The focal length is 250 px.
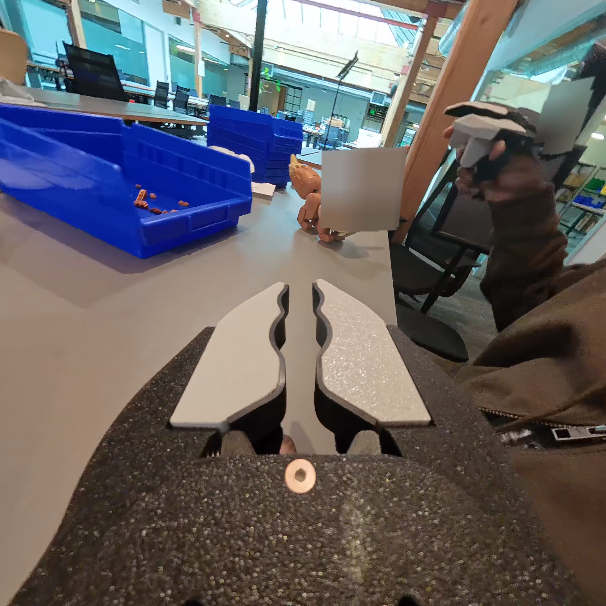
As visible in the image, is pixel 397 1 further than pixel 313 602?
Yes

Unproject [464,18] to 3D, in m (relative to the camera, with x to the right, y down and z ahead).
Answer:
(0.795, -1.402, 1.252)

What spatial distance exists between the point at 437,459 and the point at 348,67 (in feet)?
14.556

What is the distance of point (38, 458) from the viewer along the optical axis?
5.32 inches

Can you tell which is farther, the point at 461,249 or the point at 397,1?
the point at 397,1

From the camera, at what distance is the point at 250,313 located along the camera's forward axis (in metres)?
0.102

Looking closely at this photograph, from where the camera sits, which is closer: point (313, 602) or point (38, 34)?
point (313, 602)

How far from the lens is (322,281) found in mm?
123

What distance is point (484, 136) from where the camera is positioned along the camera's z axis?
0.335 metres

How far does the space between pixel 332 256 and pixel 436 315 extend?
1.885 meters

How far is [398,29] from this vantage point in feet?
16.263

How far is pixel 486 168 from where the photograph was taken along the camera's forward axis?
384 millimetres

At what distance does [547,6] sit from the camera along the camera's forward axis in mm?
3210

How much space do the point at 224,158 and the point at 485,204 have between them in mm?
767

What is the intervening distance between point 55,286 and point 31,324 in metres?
0.052

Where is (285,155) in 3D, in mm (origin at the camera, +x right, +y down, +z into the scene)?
(-67, -555, 956)

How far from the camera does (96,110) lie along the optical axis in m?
1.646

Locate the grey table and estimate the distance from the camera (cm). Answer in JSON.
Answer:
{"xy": [98, 328], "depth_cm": 21.0}
